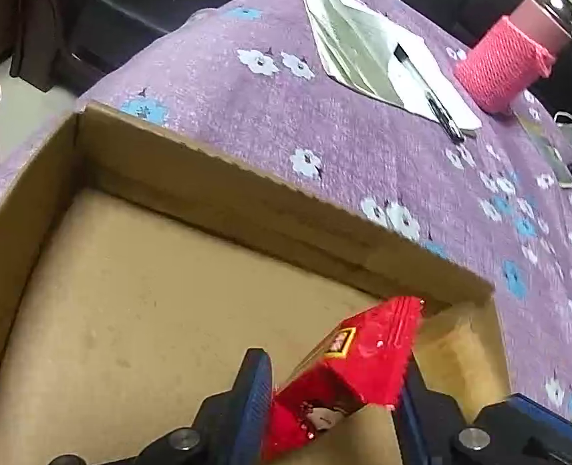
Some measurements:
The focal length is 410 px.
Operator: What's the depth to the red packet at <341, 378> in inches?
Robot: 3.8 inches
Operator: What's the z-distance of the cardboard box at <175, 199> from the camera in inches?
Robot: 6.0 inches
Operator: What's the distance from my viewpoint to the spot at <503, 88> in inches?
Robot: 15.8 inches
